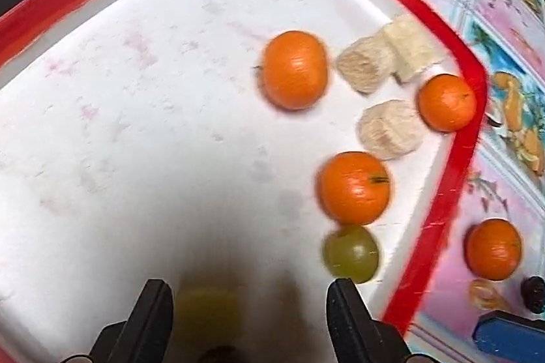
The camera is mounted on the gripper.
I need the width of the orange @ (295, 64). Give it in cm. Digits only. 3.0
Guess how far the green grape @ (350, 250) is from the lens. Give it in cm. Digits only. 16.3
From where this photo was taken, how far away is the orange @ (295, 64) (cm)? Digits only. 16.6
